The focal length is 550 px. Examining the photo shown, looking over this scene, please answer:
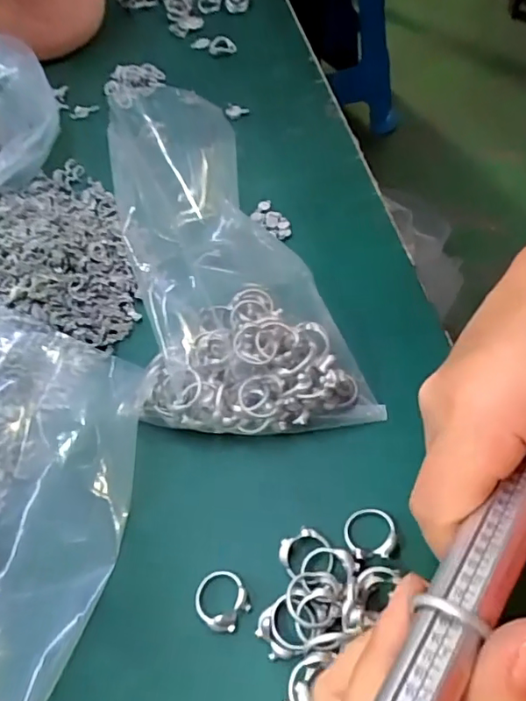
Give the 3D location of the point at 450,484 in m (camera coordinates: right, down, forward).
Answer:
(0.060, 0.043, 0.174)

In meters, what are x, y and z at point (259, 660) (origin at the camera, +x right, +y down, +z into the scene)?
(-0.001, 0.135, 0.237)

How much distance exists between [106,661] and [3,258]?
0.797ft

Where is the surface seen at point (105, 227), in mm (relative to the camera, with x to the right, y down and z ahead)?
(-108, -84, 374)

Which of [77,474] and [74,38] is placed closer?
[77,474]

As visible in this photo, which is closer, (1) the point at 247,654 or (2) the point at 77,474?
(1) the point at 247,654

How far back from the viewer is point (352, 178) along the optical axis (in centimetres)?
38.6

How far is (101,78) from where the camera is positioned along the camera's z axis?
1.558 feet

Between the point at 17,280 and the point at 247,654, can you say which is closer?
the point at 247,654

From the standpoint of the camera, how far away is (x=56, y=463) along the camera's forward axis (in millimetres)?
296

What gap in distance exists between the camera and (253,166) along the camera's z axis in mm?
394

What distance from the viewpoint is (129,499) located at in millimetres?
279

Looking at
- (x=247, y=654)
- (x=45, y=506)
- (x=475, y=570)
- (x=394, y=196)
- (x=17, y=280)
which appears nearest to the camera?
(x=475, y=570)

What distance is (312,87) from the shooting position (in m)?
0.435

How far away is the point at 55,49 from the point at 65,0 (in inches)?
1.90

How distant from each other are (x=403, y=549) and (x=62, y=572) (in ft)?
0.541

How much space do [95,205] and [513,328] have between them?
1.017 feet

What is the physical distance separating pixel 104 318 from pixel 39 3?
32.2 centimetres

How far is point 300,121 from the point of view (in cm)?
42.0

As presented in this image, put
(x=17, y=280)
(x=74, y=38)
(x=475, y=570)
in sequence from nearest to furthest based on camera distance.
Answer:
(x=475, y=570) < (x=17, y=280) < (x=74, y=38)

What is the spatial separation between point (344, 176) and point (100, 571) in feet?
0.967

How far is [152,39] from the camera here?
0.505 m

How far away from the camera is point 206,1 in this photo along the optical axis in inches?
20.53
